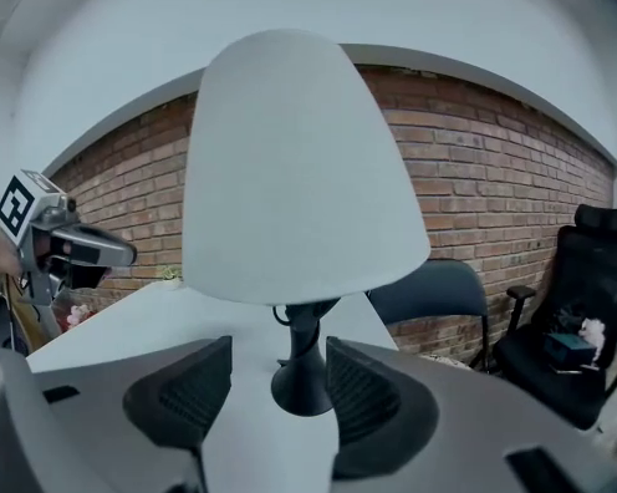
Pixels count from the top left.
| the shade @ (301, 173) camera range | 8.5 cm |
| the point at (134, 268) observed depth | 62.2 cm |
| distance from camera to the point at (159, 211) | 57.4 cm |
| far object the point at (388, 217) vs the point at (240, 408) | the point at (240, 408) |
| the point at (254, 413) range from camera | 18.0 cm |
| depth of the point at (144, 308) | 42.1 cm |
